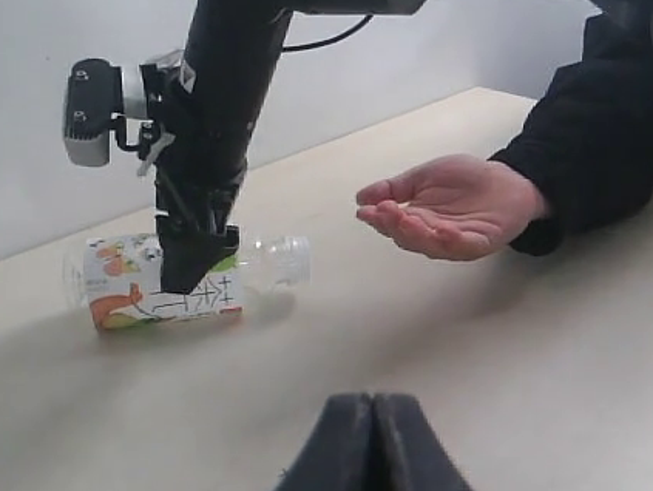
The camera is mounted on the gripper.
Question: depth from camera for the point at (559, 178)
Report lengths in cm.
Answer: The camera is 60.3 centimetres from the point at (559, 178).

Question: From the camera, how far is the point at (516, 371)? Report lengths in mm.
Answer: 520 millimetres, roughly.

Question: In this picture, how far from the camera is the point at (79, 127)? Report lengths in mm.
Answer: The point at (79, 127) sits about 472 millimetres away.

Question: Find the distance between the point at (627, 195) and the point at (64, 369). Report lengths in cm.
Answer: Close to 48.3 centimetres.

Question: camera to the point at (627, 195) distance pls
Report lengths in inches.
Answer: Roughly 26.0 inches.

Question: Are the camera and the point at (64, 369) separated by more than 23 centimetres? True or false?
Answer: True.

